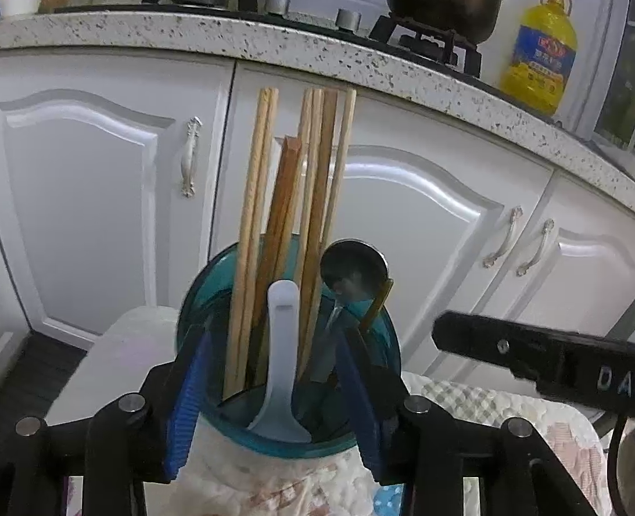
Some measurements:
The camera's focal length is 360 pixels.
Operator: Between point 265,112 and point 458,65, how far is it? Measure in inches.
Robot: 24.0 inches.
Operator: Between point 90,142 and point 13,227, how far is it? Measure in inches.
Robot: 11.1 inches.
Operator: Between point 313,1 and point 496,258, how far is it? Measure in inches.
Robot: 29.0 inches.
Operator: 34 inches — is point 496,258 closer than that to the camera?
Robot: Yep.
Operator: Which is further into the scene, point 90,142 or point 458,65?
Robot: Point 458,65.
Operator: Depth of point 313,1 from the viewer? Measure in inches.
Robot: 28.9 inches.
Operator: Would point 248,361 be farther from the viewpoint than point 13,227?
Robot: Nope.
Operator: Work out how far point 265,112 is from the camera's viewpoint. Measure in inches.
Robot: 7.2 inches.
